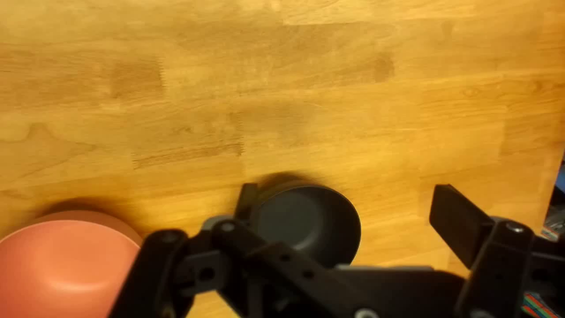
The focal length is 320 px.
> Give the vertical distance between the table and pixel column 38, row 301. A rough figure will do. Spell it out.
Nineteen millimetres
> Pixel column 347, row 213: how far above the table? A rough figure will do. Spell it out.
Forty-one millimetres
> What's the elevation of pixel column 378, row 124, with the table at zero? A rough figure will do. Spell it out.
Zero millimetres
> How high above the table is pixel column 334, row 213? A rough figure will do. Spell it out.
Twenty-four millimetres
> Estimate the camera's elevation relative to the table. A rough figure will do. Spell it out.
Three hundred ninety-five millimetres
